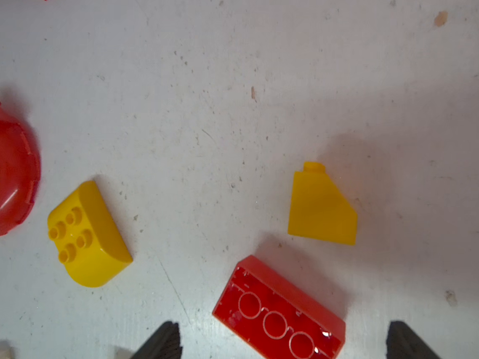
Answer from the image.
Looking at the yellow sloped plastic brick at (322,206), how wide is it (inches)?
1.1 inches
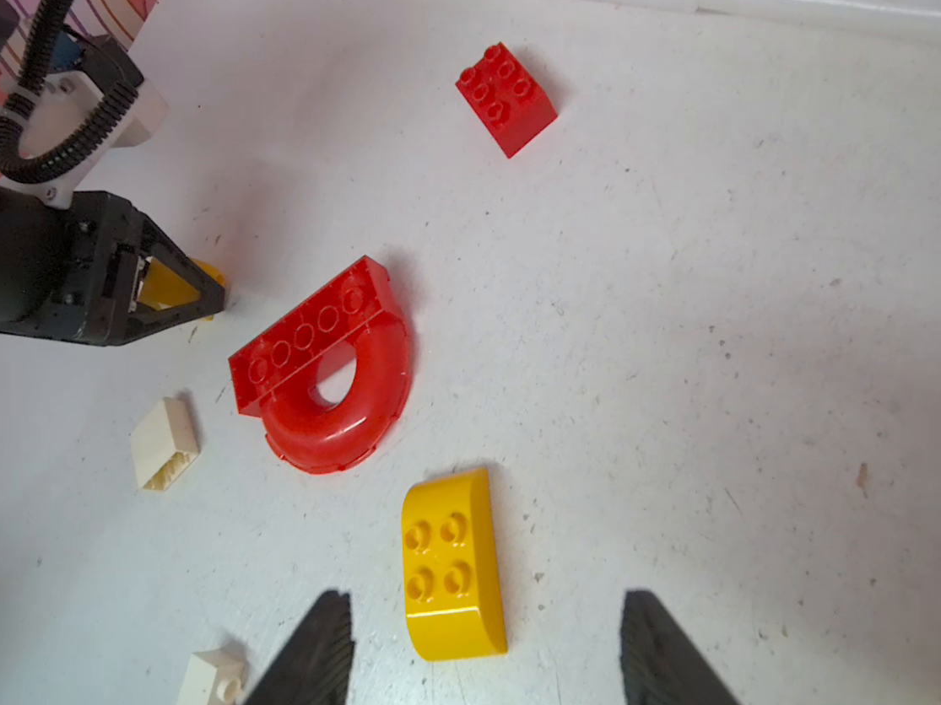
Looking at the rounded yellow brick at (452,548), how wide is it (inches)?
1.4 inches
